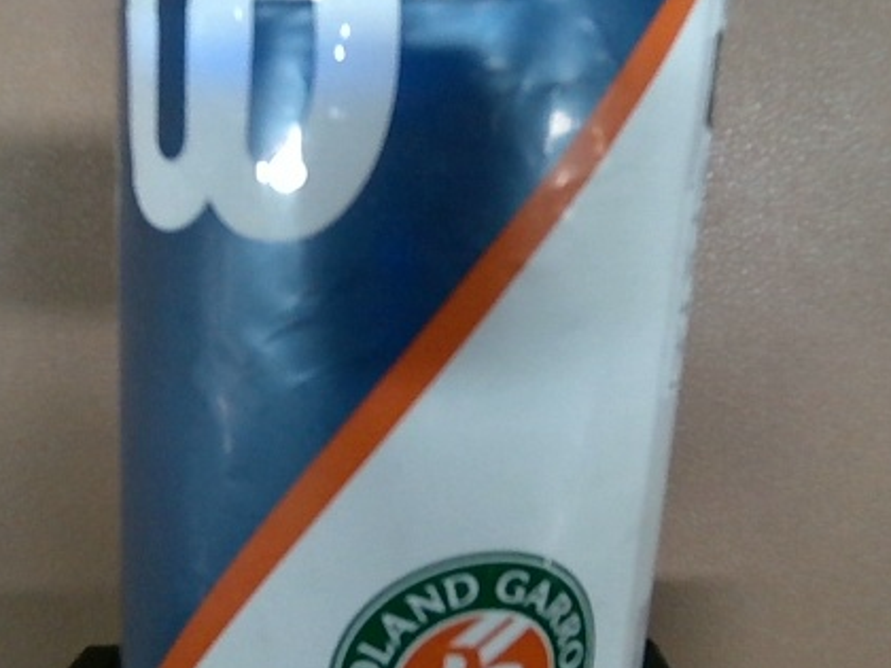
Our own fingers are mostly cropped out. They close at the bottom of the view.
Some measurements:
How would the gripper need to translate, in its own coordinates, for its tips to touch the can near (404, 357)?
right: 1 cm, then up: 7 cm, then back: 8 cm
